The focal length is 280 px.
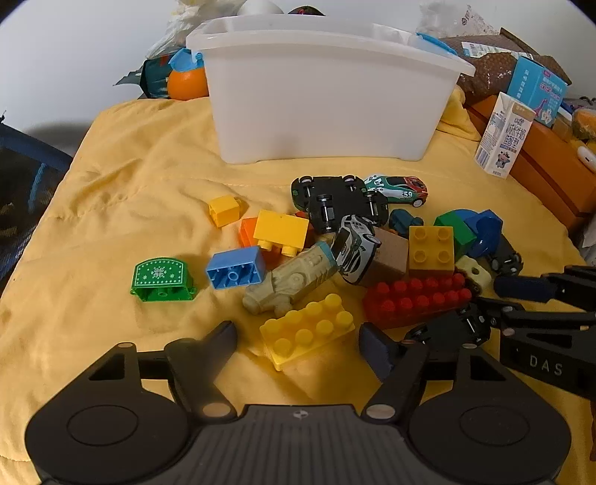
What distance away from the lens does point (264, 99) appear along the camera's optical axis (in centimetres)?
20.6

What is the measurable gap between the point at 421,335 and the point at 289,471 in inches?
4.88

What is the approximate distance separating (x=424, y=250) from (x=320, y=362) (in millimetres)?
93

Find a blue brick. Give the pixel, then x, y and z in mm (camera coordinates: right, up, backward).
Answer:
(235, 267), at (-35, 0, -156)

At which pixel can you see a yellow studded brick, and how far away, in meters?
[307, 332], 0.135 meters

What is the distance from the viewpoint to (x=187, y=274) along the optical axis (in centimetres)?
15.8

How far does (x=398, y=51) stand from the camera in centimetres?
16.4

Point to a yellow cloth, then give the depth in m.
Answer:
[112,179], 0.225 m

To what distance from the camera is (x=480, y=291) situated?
0.16 m

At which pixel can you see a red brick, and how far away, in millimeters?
(414, 299), 152 millimeters

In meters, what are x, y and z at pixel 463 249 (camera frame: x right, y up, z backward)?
(0.119, 0.012, -0.173)

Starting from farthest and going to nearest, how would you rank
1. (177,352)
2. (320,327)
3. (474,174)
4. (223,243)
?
1. (474,174)
2. (223,243)
3. (320,327)
4. (177,352)

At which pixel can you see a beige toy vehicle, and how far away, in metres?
(294, 278), 0.158 metres

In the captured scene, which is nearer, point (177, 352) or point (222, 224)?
point (177, 352)

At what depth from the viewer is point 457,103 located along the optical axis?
0.29 metres

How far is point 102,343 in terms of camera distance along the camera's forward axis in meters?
0.14

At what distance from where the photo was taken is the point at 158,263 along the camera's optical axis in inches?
5.98

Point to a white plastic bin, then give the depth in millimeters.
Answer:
(324, 93), 208 millimeters

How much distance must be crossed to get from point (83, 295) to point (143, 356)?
0.372 ft

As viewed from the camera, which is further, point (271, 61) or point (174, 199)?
point (174, 199)

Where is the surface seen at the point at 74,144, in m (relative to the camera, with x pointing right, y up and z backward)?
(-0.674, 0.370, -0.580)

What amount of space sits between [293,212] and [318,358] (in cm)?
11.5

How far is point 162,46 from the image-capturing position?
1.203 feet
